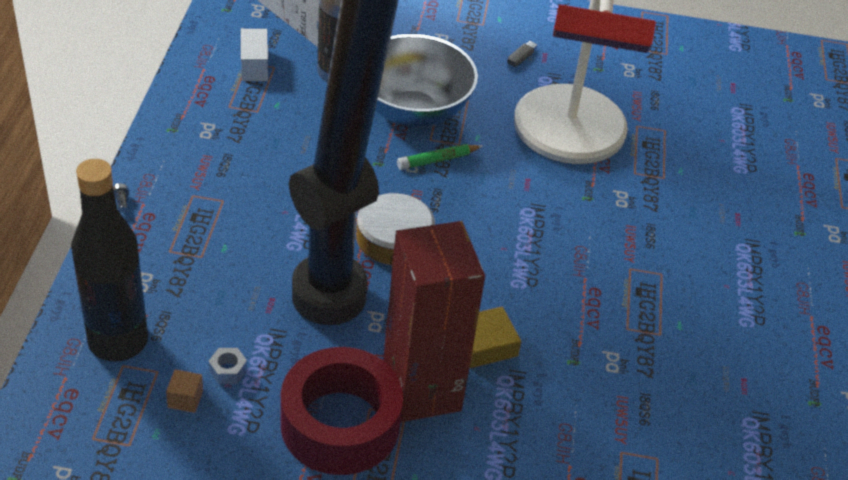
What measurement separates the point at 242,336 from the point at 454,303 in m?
0.27

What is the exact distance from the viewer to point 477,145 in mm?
1493

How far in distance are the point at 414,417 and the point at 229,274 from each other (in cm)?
26.6

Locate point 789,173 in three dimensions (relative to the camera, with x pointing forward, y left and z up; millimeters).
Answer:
(1520, -444, 81)

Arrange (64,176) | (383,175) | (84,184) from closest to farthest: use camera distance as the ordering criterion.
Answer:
(84,184) < (383,175) < (64,176)

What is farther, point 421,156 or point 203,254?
point 421,156

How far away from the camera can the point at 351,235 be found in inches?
48.51

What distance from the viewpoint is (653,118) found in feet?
5.16

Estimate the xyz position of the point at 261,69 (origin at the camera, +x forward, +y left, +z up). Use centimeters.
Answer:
(154.6, 20.1, 21.1)

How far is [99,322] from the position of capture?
1196 millimetres

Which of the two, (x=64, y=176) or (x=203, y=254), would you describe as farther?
(x=64, y=176)

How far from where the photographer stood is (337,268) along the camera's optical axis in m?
1.25

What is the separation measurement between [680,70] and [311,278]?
0.64m

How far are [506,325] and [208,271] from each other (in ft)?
1.06

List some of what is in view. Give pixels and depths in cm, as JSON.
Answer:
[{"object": "bowl", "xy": [424, 81], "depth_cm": 156.9}]

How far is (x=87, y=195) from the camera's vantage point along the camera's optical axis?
3.597ft

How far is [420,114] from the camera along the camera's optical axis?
1.46 metres

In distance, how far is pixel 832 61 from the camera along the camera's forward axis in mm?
1687
